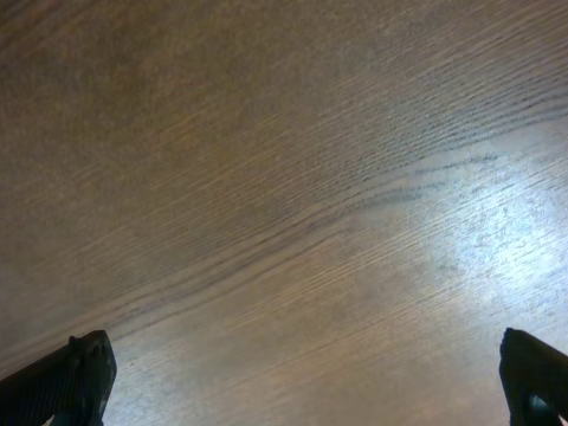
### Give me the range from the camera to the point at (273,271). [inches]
Approximately 9.8 inches

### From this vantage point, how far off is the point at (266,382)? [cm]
Approximately 28.2 centimeters

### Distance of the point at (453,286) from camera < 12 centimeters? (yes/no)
No

